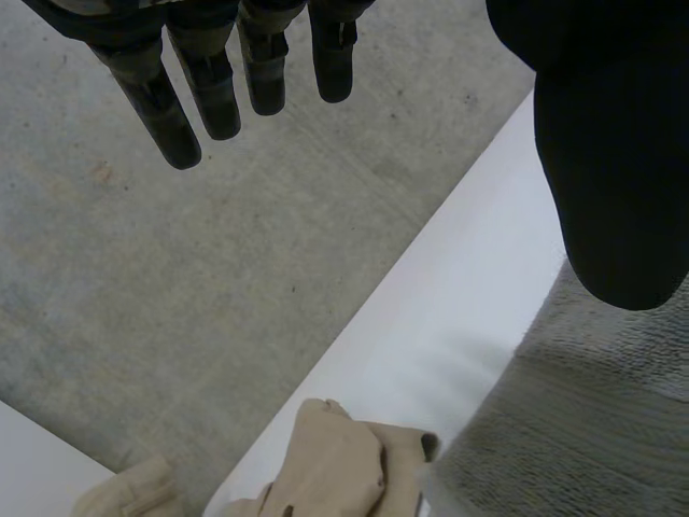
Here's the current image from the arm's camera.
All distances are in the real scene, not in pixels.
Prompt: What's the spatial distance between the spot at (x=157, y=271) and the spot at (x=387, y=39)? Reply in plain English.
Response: approx 49.7 cm

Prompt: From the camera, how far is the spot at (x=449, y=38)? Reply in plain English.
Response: The depth is 68.1 cm.

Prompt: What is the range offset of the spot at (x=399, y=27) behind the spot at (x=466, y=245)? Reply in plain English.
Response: 19.1 cm more distance.

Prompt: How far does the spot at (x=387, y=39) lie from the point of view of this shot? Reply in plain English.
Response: 66.0 cm, roughly.

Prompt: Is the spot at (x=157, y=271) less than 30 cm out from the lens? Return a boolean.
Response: False

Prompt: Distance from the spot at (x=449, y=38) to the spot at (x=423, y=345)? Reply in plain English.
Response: Estimated: 53.4 cm.

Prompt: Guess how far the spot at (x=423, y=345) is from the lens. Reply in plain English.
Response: 39.6 cm from the camera.

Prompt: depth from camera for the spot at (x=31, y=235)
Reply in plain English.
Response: Depth: 56.6 cm.

